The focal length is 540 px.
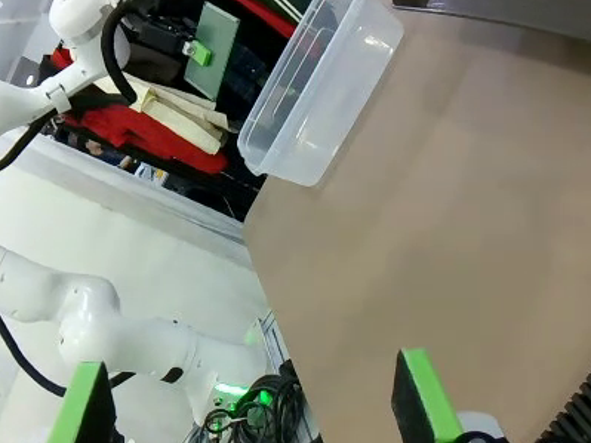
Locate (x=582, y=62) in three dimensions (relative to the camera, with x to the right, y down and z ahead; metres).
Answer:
(0.265, -0.142, 0.427)

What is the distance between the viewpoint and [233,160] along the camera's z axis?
2.245m

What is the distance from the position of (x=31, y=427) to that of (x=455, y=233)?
2281mm

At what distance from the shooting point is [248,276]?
210.7cm

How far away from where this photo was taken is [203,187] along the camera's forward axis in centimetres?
237.3

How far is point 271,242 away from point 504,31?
0.504 metres

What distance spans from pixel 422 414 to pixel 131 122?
2069 mm

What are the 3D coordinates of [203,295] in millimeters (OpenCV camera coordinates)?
(-361, 295, 2085)

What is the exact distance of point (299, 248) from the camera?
794 millimetres

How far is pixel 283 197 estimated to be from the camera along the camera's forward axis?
0.926 metres

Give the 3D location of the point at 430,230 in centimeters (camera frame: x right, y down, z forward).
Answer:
(13.9, 0.9, 54.1)

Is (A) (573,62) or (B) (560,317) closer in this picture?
(B) (560,317)

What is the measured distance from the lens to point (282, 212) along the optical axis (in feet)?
2.984

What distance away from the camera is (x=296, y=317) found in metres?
0.715

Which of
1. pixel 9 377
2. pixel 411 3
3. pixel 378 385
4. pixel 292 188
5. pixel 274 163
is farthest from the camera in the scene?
pixel 9 377

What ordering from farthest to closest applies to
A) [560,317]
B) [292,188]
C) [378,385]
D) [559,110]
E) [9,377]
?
[9,377]
[292,188]
[378,385]
[559,110]
[560,317]

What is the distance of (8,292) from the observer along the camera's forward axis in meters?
0.797

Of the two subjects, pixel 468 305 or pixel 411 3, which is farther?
pixel 411 3

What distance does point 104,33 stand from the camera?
29.12 inches

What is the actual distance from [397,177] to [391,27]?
256 millimetres

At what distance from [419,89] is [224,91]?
1.366 metres

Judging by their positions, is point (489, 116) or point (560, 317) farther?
point (489, 116)

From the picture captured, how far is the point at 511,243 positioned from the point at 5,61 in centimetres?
581.7
